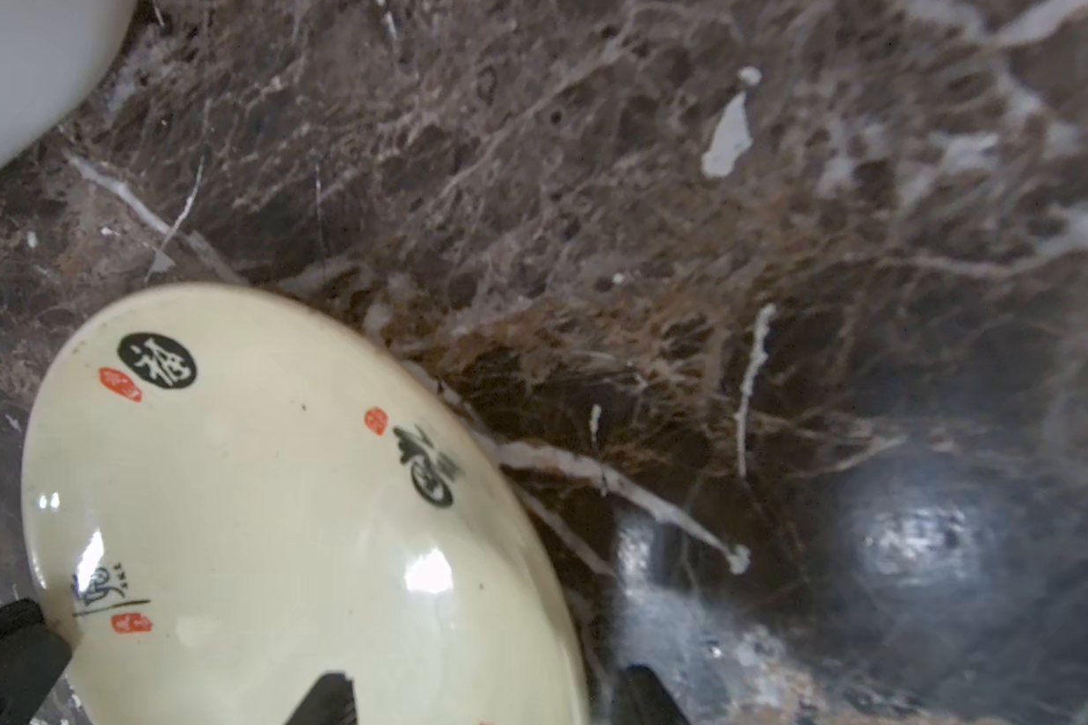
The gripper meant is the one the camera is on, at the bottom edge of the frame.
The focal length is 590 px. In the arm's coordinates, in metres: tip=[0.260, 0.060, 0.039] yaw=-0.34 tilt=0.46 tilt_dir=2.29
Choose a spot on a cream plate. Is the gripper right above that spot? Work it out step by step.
Cream plate: pixel (278, 525)
Where the gripper would land: (520, 624)
Gap right in the image ≈ -0.063 m
Gap up in the image ≈ 0.003 m
Image right, in the arm's axes = (cos(yaw), sin(yaw)) = (cos(-0.34), sin(-0.34)) = (0.943, -0.333)
Image up, in the arm's axes = (-sin(yaw), cos(yaw)) = (0.333, 0.943)
Move = gap right × image right + gap up × image up = -0.063 × (0.943, -0.333) + 0.003 × (0.333, 0.943) = (-0.058, 0.024) m
Goal = tip + move = (0.260, 0.060) + (-0.058, 0.024) = (0.202, 0.084) m
Length of the move = √((-0.058)² + 0.024²) = 0.063 m
Lined up (within 0.02 m)? 0.063 ≥ 0.02, so no
